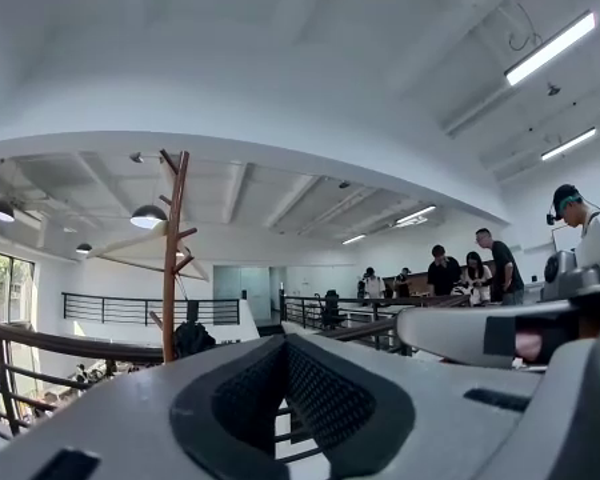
### Judging from the image, how far is the spot at (256, 156) from the spot at (287, 188)?
[A] 673 centimetres
[B] 375 centimetres
[C] 1205 centimetres
[D] 210 centimetres
[B] 375 centimetres

### Judging from the image, how far is the spot at (300, 75) from the spot at (254, 136)?
[A] 80 centimetres
[B] 192 centimetres
[C] 297 centimetres
[D] 124 centimetres
[D] 124 centimetres

### Judging from the image, how far is the spot at (415, 286) from the spot at (144, 324)?
[A] 607 centimetres
[B] 935 centimetres
[B] 935 centimetres

### Which is more close to camera, the spot at (322, 111) or the spot at (144, 324)?
[A] the spot at (144, 324)
[B] the spot at (322, 111)
[B] the spot at (322, 111)

### How far from the camera would you say the spot at (300, 75) is?
[A] 192 centimetres
[B] 122 centimetres
[C] 78 centimetres
[A] 192 centimetres

### What's the camera's distance to the spot at (287, 188)?
[A] 525 centimetres
[B] 847 centimetres
[A] 525 centimetres

### Looking at this photo, is the spot at (254, 136) farther from the camera than the spot at (415, 286)?
[A] No
[B] Yes
[A] No

### From the camera's point of view, is the spot at (256, 156) more than 81 centimetres away?
[A] No
[B] Yes
[B] Yes

